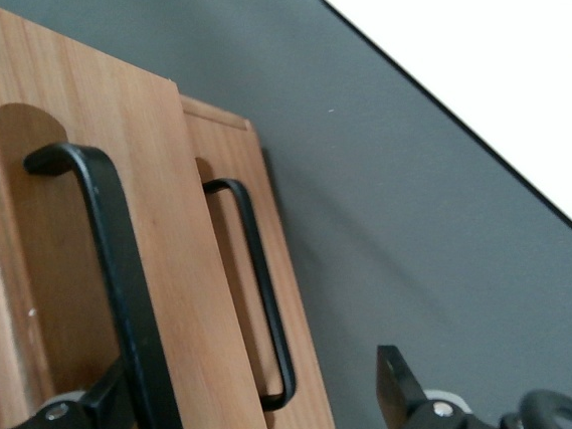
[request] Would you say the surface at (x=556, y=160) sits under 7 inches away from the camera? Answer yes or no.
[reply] No
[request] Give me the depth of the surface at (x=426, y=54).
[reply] 13.3 inches
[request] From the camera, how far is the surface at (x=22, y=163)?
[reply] 5.8 inches
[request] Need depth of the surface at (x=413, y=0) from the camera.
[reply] 13.4 inches
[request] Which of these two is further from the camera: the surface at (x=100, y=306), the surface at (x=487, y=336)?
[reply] The surface at (x=487, y=336)
